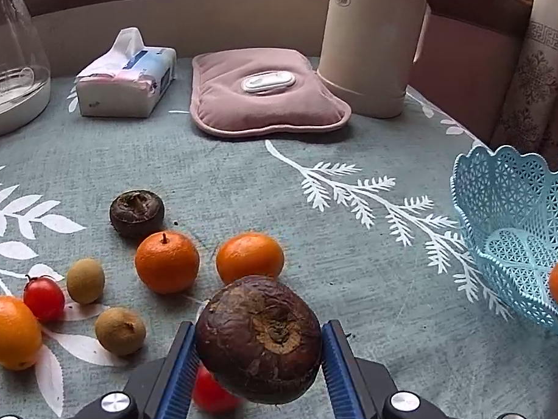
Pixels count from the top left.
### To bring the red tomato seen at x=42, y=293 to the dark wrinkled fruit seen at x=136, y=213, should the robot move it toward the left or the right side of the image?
right

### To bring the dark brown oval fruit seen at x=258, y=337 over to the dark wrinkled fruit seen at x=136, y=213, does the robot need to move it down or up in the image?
up

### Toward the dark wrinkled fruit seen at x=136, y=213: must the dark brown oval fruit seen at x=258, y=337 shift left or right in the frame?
left

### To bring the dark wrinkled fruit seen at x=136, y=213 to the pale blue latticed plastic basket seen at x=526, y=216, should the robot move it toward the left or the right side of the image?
right

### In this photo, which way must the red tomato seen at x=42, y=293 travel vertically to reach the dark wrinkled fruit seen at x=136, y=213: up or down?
up

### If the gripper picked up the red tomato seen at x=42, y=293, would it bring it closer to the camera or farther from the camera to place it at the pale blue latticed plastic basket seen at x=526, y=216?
farther

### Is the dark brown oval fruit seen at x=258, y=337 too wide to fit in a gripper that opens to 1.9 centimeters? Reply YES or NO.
YES

